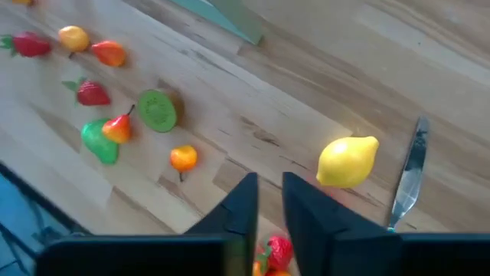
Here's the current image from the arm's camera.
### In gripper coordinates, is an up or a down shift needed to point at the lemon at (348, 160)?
down

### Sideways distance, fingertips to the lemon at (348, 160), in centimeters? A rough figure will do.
right by 7

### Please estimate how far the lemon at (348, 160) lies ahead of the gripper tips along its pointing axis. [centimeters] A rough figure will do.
9

